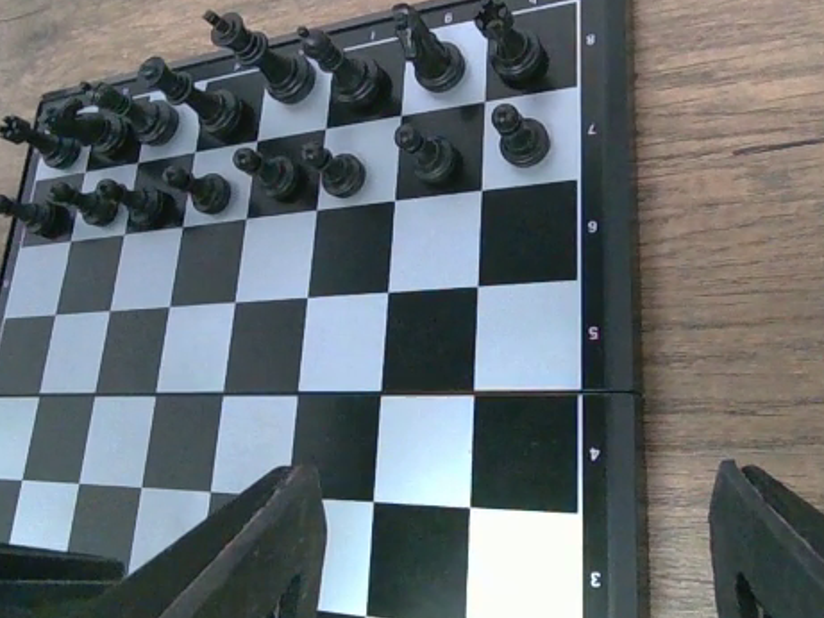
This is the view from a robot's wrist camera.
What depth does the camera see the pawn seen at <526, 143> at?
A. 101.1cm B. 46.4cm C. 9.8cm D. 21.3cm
D
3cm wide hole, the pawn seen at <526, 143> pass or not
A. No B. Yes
B
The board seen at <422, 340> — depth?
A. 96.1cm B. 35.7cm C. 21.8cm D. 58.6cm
C
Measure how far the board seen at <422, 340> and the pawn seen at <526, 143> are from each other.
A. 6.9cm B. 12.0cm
A
